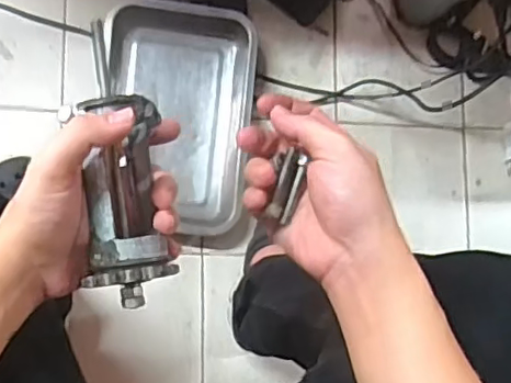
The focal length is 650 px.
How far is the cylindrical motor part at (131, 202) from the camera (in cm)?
38.7
